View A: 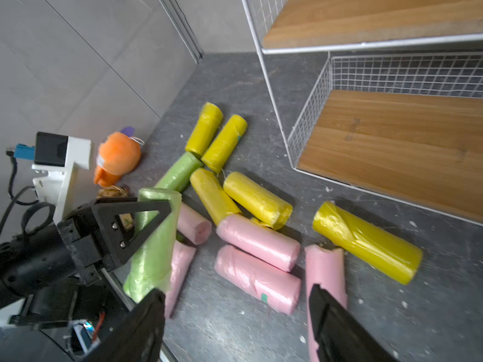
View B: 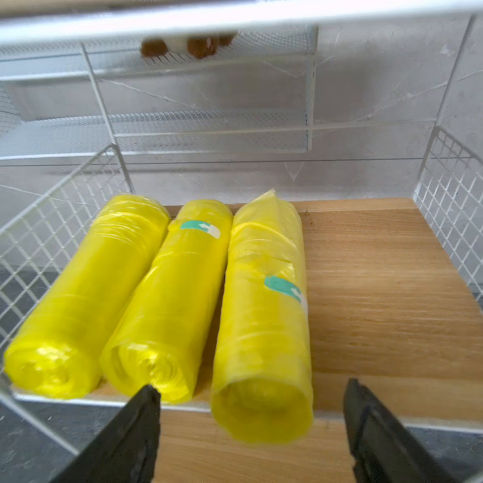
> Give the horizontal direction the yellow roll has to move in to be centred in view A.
Left
